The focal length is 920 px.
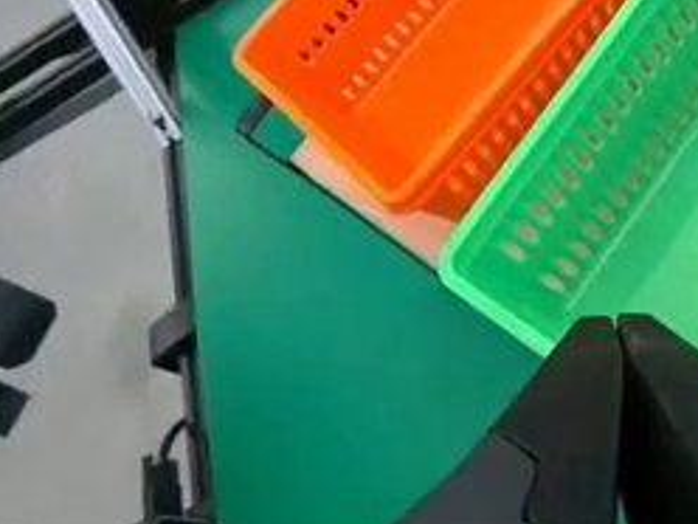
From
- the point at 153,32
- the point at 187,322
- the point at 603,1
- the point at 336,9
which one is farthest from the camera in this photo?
the point at 153,32

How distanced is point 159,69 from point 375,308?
312 mm

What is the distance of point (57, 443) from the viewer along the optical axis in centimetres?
183.0

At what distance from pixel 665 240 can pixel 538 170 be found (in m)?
0.057

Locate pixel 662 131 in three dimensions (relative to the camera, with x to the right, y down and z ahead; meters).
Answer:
(0.103, -0.043, 0.284)

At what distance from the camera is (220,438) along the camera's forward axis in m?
0.564

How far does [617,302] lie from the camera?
11.38 inches

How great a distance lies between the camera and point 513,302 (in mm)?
275

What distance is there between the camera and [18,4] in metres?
2.706

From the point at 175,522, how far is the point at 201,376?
0.323 feet

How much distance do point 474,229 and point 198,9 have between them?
0.540 metres

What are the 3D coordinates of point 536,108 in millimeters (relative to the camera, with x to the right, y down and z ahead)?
(61, -50, 289)

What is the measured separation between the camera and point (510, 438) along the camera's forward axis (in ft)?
0.237

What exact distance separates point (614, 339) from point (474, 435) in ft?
1.267

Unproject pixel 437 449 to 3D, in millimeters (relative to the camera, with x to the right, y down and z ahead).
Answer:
(48, 96, 478)

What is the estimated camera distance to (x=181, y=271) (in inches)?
25.39

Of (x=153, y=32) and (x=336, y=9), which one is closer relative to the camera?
(x=336, y=9)

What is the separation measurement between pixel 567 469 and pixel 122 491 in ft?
5.603

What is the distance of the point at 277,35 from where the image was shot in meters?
0.344

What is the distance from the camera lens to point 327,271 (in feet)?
1.855

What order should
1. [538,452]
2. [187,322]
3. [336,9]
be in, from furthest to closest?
[187,322] → [336,9] → [538,452]

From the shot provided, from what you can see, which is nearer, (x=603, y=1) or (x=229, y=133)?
(x=603, y=1)

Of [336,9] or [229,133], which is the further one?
[229,133]
